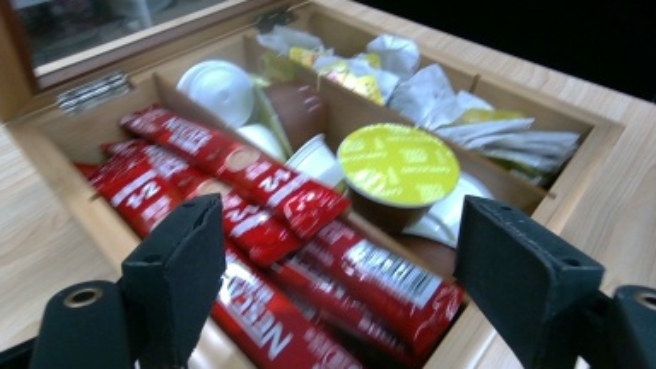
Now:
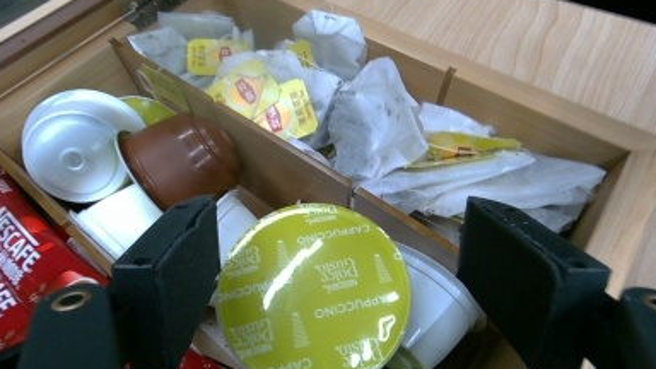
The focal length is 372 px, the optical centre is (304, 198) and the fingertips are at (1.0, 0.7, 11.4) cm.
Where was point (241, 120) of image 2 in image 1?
[339, 86]
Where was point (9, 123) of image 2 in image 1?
[175, 74]
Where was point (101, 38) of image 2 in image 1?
[238, 34]
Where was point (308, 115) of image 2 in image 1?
[377, 97]
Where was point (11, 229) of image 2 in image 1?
[184, 126]
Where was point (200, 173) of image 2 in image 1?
[309, 115]
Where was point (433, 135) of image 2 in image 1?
[465, 110]
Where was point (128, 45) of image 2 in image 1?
[255, 41]
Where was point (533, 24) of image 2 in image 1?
[531, 81]
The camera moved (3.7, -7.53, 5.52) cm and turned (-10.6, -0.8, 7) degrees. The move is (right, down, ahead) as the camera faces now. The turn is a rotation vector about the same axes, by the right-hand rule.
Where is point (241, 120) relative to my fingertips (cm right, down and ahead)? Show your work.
Match in image 1: (339, 86)
Lens distortion: small
With the camera's turn undone = (339, 86) rotated by (10.6, 0.8, -7) degrees = (328, 1)
Shift in y = 1 − 120 = -119 px
Pixels from centre = 1 − 198 = -197 px
Depth = (focal length × move down − pixels from centre × move ahead) ÷ shift = (372 × (-7.53) − (-197) × 5.52) ÷ (-119) = (-2801.16 − (-1087.44)) ÷ (-119) = -1713.72 ÷ (-119) = 14.4 cm
Right of the camera = (x − centre x) × depth ÷ focal length = (241 − 304) × 14.4 ÷ 372 = -2.4 cm
Down from the camera = (y − centre y) × depth ÷ focal length = (120 − 198) × 14.4 ÷ 372 = -3.0 cm
From the fingertips = (right, down, depth) − fingertips = (-2.4, -3.0, 14.4) − (1.0, 0.7, 11.4) = (-3.4, -3.7, 3.0) cm
If I closed now, would that point be between the fingertips? no
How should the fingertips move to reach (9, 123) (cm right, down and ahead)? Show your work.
Match in image 1: (175, 74)
Lens distortion: small
With the camera's turn undone = (175, 74) rotated by (10.6, 0.8, -7) degrees = (151, 11)
Shift in x = 151 − 9 = 142 px
Pixels from centre = 151 − 304 = -153 px
Depth = (focal length × move right − pixels from centre × move ahead) ÷ shift = (372 × 3.7 − (-153) × 5.52) ÷ 142 = (1376.4 − (-844.56)) ÷ 142 = 2220.96 ÷ 142 = 15.6 cm
Right of the camera = (x − centre x) × depth ÷ focal length = (9 − 304) × 15.6 ÷ 372 = -12.4 cm
Down from the camera = (y − centre y) × depth ÷ focal length = (123 − 198) × 15.6 ÷ 372 = -3.1 cm
From the fingertips = (right, down, depth) − fingertips = (-12.4, -3.1, 15.6) − (1.0, 0.7, 11.4) = (-13.4, -3.8, 4.2) cm
If I closed now, would that point be between the fingertips? no
